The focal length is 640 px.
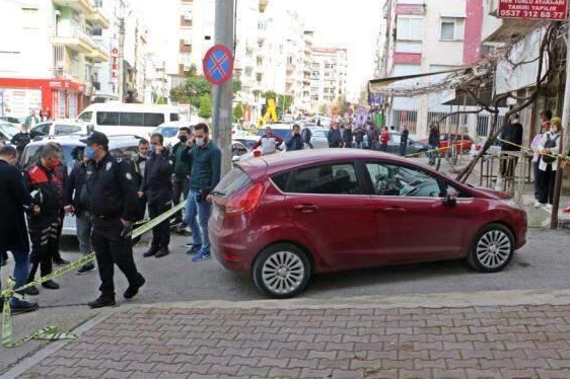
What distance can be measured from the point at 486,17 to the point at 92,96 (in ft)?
162

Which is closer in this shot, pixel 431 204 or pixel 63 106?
pixel 431 204

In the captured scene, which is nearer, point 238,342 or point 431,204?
point 238,342

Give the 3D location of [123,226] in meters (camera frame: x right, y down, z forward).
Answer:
(-1.67, 0.38, 6.55)

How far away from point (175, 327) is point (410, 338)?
81.7 inches

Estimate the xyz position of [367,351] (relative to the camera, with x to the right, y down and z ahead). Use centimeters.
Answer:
(64, 125, 493)

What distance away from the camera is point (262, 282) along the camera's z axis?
6.69m

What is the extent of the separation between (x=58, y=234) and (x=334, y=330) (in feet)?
13.9

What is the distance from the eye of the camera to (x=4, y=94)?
4327 centimetres

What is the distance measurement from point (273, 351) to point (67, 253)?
5.56 meters

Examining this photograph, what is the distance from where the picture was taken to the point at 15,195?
658cm

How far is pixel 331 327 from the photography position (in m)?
5.49

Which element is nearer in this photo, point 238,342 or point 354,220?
point 238,342

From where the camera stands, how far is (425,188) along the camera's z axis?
287 inches

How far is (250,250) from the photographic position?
21.8ft

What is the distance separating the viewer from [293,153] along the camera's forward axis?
24.3 ft

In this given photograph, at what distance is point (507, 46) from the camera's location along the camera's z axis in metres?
15.5

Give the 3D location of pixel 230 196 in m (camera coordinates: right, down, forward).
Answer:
(-0.59, 0.07, 6.90)

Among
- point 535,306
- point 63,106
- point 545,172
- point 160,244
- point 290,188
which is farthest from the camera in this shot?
point 63,106

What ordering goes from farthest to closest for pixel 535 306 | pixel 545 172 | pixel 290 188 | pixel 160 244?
pixel 545 172
pixel 160 244
pixel 290 188
pixel 535 306

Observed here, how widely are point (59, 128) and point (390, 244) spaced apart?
2015cm

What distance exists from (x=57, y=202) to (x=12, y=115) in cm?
3986

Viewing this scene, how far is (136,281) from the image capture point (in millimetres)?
6842
